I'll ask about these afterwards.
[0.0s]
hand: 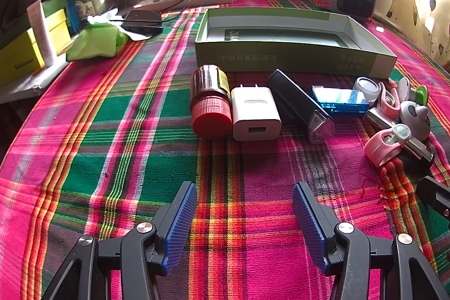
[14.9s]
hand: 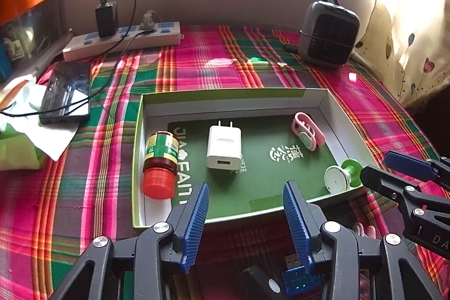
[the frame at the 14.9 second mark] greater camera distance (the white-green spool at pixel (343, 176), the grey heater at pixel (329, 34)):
The grey heater
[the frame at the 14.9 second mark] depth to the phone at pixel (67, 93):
8 inches
